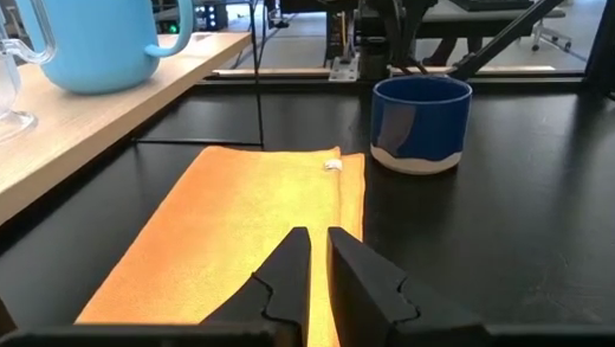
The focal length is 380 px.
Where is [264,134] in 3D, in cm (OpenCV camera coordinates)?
(-6.3, -5.6, 55.3)

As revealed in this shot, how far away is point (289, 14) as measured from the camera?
4.021 feet

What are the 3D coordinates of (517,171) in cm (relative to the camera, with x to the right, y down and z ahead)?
(23.1, -0.2, 43.5)

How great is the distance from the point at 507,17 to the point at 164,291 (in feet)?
3.580

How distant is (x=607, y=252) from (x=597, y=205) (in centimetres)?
7.4

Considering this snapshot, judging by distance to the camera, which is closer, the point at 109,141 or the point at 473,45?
the point at 109,141

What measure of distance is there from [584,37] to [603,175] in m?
4.242

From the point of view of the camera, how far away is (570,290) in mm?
283

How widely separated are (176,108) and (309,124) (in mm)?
258

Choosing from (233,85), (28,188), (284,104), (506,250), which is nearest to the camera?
(28,188)

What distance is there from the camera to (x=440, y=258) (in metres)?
0.316

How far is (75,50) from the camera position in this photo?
0.235 meters

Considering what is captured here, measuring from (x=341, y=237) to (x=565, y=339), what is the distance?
6.4 cm

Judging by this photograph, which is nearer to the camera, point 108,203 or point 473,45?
point 108,203

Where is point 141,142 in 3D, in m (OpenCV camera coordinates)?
(-0.244, -0.045, 0.547)

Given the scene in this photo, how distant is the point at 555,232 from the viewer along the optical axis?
34.1 cm

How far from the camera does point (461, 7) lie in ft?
3.685

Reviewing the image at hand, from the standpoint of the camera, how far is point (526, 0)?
1.040 metres

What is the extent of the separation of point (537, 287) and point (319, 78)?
0.565 metres

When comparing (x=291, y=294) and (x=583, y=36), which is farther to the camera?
(x=583, y=36)

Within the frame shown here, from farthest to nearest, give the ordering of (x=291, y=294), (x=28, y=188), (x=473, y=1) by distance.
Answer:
(x=473, y=1) > (x=28, y=188) > (x=291, y=294)

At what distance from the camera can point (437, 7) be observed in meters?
1.143

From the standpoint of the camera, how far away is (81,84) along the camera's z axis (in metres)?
0.250
